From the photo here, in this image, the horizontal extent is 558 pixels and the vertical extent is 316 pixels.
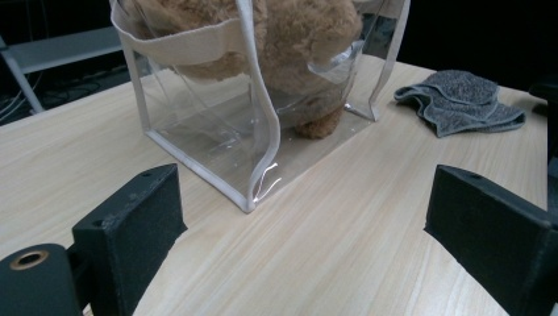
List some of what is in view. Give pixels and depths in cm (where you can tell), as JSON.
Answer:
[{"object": "cloth", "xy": [462, 99], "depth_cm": 42.6}, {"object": "bag", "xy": [199, 125], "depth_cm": 39.4}, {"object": "plush", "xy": [296, 32]}]

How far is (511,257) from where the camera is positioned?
67 millimetres

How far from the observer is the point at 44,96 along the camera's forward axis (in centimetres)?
183.6

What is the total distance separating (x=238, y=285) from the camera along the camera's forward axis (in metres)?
0.221

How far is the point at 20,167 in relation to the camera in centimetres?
32.2

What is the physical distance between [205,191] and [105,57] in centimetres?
229.4

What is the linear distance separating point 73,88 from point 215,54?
7.327ft

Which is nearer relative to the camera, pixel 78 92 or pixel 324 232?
pixel 324 232

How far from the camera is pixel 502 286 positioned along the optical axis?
69 millimetres

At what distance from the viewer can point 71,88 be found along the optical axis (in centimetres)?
193.1

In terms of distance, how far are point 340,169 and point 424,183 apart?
0.092 metres

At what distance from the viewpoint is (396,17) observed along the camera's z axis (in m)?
0.330

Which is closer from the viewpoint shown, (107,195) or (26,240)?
(26,240)

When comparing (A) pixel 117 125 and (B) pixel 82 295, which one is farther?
(A) pixel 117 125

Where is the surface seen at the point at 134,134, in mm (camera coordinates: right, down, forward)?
(-190, -31, 375)

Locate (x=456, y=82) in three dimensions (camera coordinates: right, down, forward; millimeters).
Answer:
(279, -120, 447)

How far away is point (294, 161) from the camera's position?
33.9 centimetres

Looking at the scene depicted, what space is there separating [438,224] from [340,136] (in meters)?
0.296
